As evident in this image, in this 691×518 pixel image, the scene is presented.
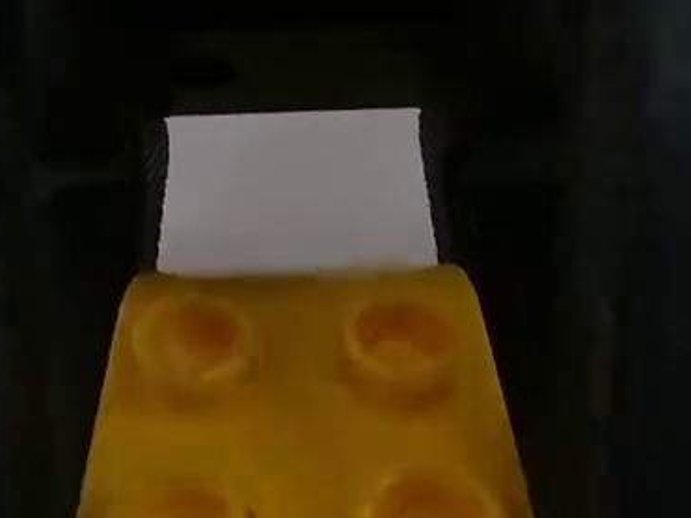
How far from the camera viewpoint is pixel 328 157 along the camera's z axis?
0.607ft

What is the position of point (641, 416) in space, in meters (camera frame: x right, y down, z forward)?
(0.017, 0.009, 0.042)

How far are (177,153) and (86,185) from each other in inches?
4.86

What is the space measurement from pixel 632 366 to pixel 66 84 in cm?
4.8

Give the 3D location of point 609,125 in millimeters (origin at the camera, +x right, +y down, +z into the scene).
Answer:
(15, -7, 43)

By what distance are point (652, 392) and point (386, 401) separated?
0.020 m

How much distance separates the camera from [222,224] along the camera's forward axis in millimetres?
166

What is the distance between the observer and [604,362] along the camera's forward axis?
0.044 m

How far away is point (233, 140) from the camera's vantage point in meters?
0.190

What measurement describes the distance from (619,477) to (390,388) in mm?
18

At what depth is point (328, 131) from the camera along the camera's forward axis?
19.3 cm

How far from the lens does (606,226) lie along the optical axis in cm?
4.4

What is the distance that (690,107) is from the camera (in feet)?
0.136

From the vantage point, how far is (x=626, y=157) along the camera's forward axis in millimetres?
42

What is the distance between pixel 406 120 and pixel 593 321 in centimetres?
15.7

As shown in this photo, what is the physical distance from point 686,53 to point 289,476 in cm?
3.6

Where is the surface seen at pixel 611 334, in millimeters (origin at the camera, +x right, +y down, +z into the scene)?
(15, 4, 43)

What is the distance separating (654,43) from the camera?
41 millimetres
